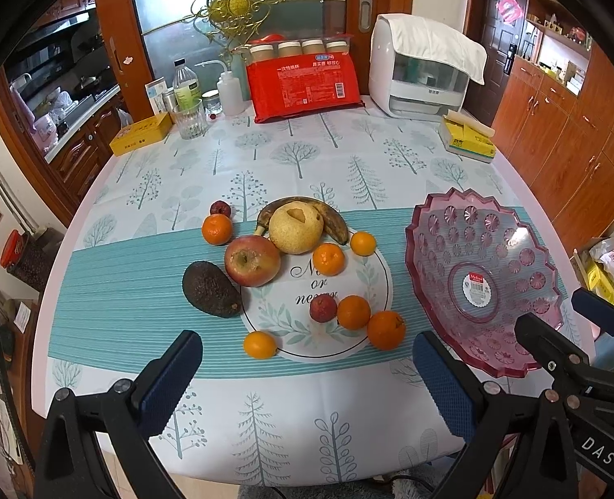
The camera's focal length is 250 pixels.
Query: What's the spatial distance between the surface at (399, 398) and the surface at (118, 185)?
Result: 67.8 cm
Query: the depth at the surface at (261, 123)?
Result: 55.7 cm
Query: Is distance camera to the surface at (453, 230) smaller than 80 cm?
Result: Yes
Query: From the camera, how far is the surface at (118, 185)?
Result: 46.0 cm
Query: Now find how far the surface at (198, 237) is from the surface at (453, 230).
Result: 38.5 cm
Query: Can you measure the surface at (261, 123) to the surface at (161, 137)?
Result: 28.0 cm
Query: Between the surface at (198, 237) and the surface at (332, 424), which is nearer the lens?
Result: The surface at (332, 424)
